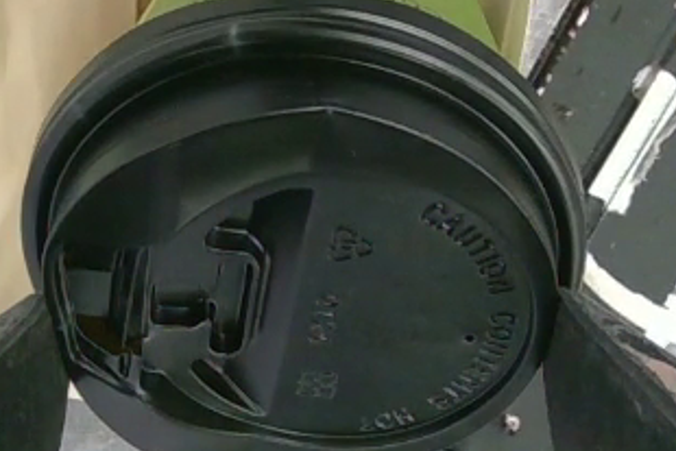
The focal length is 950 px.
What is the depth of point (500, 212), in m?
0.129
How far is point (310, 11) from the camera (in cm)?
12.5
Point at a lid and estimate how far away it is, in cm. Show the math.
Pixel: (306, 221)
Opposite edges: (25, 232), (581, 232)
Span in pixels = 581 - 25 = 556 px
Real span ≈ 8.0 cm
Depth = focal length × real span / span in pixels = 950 × 8.0 / 556 = 13.7 cm
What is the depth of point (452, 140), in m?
0.124
